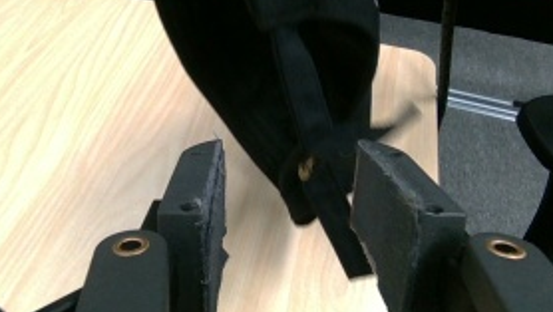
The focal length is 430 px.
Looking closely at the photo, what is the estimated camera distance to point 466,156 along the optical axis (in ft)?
4.353

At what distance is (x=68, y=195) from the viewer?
0.336 metres

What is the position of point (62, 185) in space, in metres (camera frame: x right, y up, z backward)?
(-0.174, -0.024, -0.341)

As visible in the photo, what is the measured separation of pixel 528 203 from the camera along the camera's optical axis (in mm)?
1238

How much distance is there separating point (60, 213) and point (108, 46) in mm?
211

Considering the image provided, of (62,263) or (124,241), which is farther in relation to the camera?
(62,263)

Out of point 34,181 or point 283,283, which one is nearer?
point 283,283

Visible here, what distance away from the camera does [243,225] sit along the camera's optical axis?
13.24 inches

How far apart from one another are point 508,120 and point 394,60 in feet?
3.736

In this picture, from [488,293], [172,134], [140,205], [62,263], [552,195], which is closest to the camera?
[488,293]

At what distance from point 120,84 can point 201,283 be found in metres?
0.388

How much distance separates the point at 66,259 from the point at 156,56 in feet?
0.775

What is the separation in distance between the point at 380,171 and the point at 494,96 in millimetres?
1600

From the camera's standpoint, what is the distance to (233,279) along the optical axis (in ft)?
1.013

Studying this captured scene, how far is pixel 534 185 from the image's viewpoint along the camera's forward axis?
1279mm

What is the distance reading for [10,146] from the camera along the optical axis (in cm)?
36.1

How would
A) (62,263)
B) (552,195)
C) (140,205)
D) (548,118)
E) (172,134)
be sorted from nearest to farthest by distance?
1. (62,263)
2. (140,205)
3. (172,134)
4. (548,118)
5. (552,195)

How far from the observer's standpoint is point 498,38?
1.727 metres

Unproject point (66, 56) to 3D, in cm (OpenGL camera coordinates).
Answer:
(-22.1, 10.5, -44.0)

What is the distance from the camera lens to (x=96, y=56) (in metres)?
0.445

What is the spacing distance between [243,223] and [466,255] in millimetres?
274

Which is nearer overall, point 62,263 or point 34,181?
point 62,263

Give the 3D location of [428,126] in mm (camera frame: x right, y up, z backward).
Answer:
(146, 29, -425)
